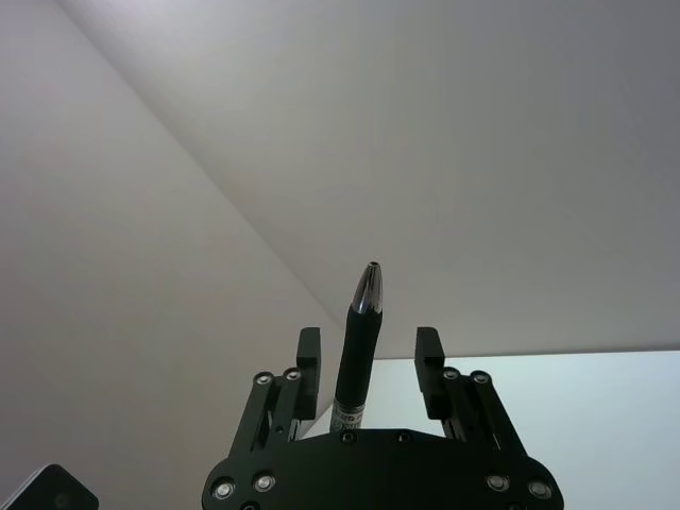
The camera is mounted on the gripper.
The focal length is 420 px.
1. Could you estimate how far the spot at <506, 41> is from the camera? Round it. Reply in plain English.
Somewhere near 31 cm.
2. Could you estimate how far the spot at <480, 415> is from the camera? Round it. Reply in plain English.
Somewhere near 14 cm.
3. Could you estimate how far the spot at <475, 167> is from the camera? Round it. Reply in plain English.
Somewhere near 41 cm.
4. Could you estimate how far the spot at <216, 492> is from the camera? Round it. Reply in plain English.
Somewhere near 10 cm.
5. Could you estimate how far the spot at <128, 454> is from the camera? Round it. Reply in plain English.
Somewhere near 67 cm.
